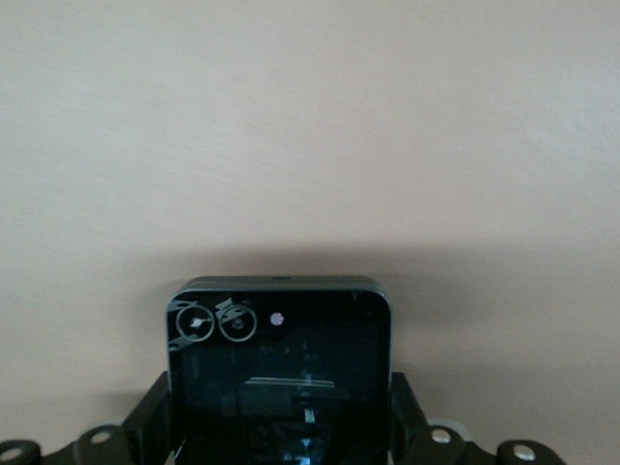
### Find a small black phone. Give the pixel, then the depth in m. If something is missing from the image, reply "can't see it".
(279, 381), 0.130 m

